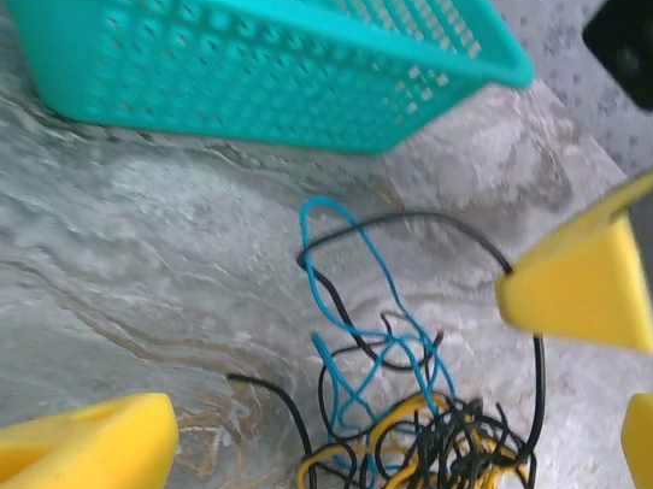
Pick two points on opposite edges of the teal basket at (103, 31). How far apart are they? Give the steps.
True size ≈ 24.0 cm
Edges: (25, 53), (524, 53)
Size in pixels = 524 − 25 = 499 px
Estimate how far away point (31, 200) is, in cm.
18.6
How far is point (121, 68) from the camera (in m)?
0.18
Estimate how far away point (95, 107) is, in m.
0.20
